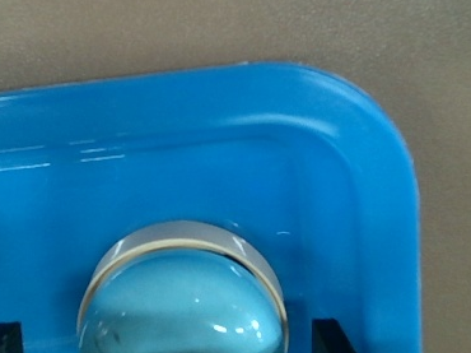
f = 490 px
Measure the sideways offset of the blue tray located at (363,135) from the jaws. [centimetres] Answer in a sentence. The lateral offset of the blue tray located at (363,135) from the gripper fingertips is 4.8 centimetres to the right.
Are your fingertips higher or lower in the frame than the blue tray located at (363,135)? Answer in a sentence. In the frame, the fingertips appear lower than the blue tray located at (363,135).
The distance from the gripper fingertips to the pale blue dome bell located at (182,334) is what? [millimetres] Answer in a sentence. The pale blue dome bell located at (182,334) sits 44 millimetres from the gripper's fingertips.
